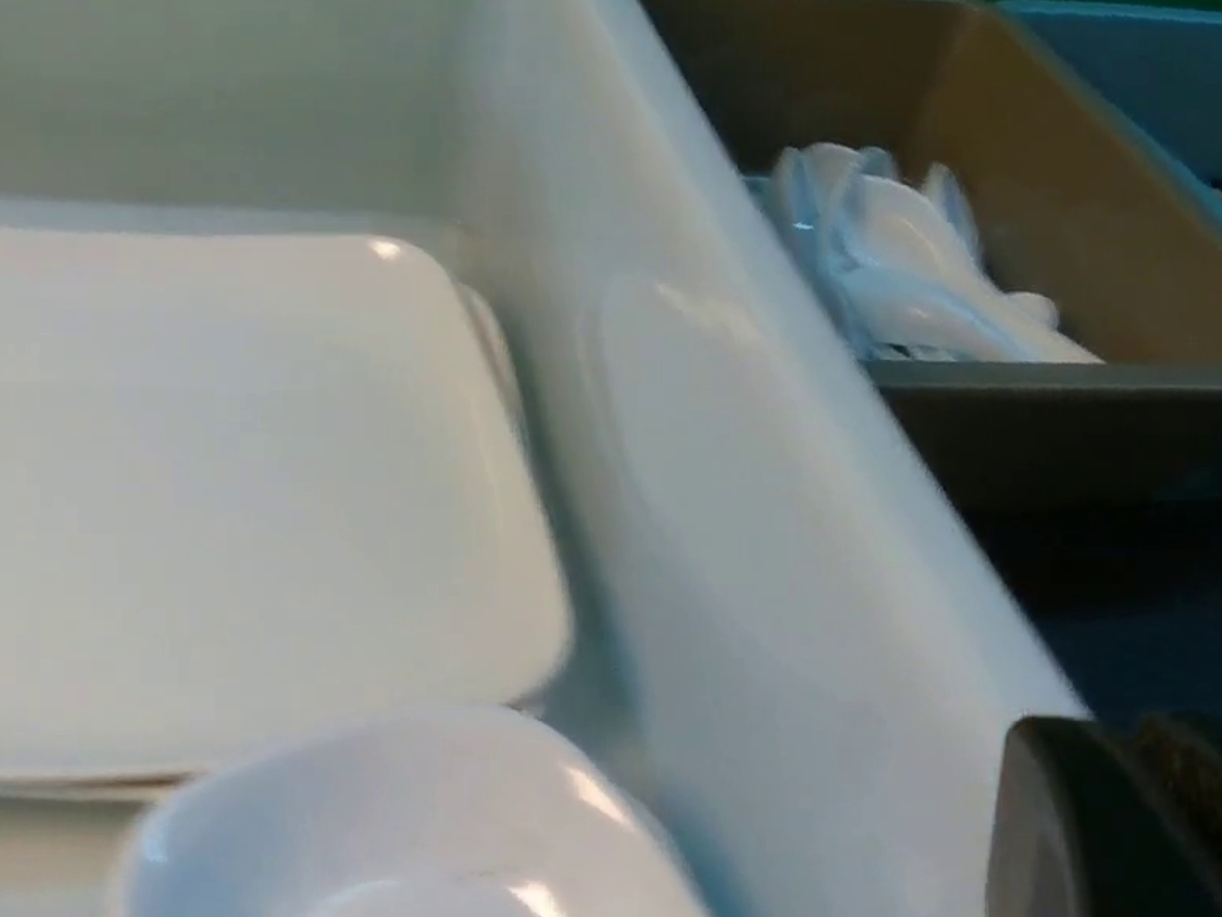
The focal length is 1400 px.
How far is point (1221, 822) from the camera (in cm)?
9.8
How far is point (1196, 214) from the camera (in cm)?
55.6
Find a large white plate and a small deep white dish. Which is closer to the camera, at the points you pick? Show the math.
Large white plate: at (117, 511), depth ≈ 45.5 cm
Small deep white dish: at (414, 864), depth ≈ 36.0 cm
Comparison: 36.0 < 45.5
Answer: small deep white dish
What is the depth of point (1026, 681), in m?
0.28
